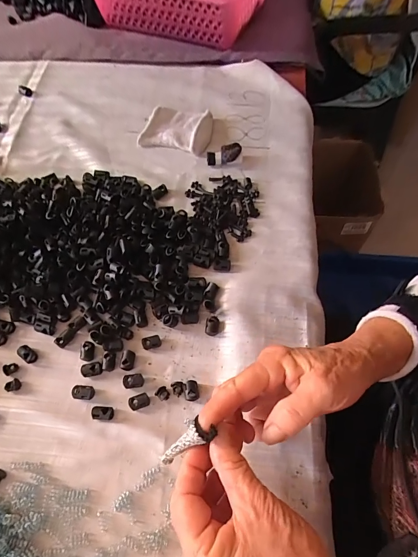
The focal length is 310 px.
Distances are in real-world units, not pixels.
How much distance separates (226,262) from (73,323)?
18.1 centimetres

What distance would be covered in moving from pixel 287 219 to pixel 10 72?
0.517 meters

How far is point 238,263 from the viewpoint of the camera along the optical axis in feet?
1.218

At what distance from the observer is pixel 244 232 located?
39.3cm

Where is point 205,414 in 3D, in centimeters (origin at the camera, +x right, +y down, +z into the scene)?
(-0.2, 9.4, 20.3)

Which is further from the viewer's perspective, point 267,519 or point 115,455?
point 115,455

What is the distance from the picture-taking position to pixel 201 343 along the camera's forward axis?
331mm

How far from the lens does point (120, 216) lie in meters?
0.394

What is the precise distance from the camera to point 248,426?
23.6 centimetres

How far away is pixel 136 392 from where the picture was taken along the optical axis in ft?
0.989

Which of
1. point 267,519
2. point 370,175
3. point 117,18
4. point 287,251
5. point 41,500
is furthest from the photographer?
point 370,175

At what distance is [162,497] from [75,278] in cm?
24.1

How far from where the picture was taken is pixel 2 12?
0.645m

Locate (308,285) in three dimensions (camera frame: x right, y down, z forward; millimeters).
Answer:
(109, 11, 348)

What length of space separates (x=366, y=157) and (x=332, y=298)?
31.6 cm

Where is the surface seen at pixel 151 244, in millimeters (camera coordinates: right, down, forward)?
(-65, -35, 372)

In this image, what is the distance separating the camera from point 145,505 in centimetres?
24.7

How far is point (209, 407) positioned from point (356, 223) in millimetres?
569

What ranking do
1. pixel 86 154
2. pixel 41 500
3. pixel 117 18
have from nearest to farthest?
1. pixel 41 500
2. pixel 86 154
3. pixel 117 18

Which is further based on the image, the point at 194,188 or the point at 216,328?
the point at 194,188

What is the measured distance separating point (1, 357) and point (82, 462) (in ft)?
0.474

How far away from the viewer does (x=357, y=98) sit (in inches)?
25.49
